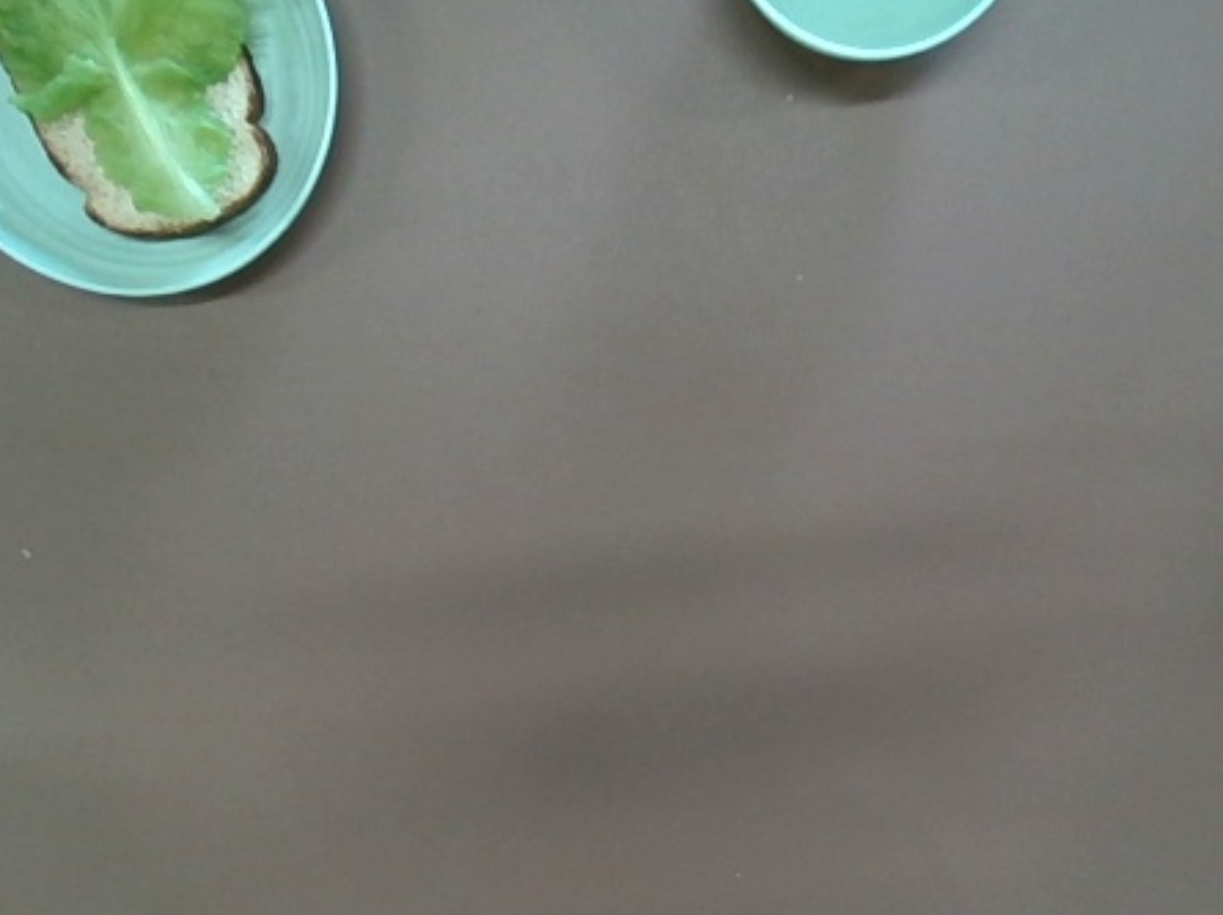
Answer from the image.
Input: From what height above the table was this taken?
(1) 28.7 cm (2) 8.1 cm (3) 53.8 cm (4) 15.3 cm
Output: 3
